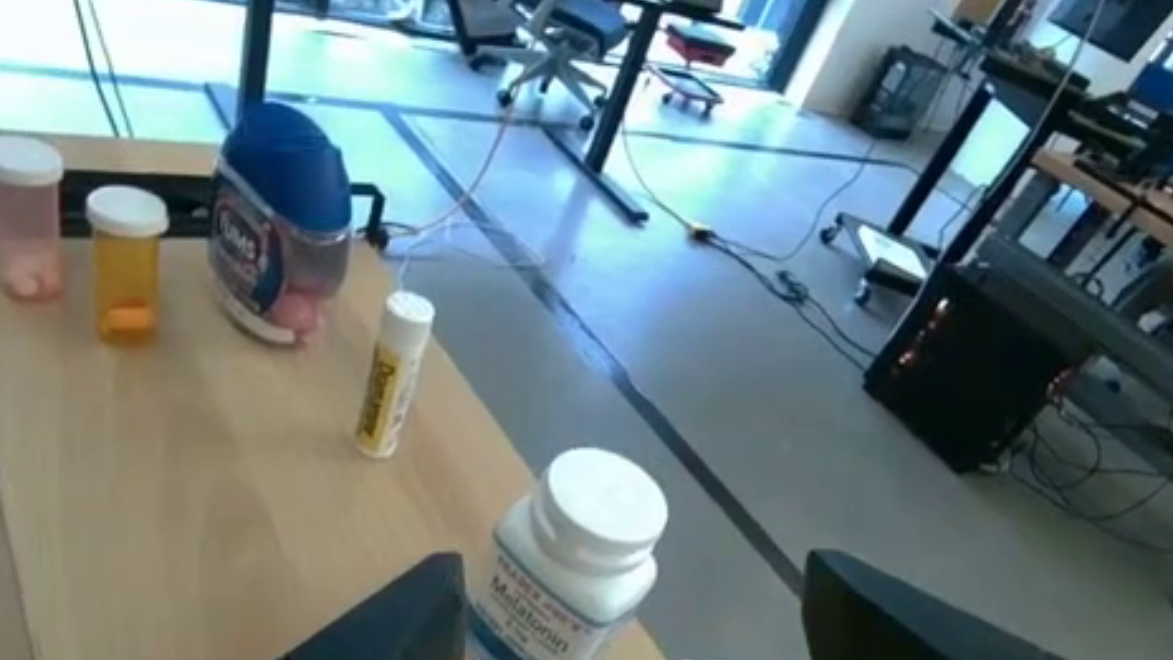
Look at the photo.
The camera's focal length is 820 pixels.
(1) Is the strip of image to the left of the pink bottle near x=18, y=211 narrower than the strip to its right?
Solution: yes
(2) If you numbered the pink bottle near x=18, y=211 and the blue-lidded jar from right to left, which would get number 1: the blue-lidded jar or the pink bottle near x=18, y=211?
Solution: the blue-lidded jar
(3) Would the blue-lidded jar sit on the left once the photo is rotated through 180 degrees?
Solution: no
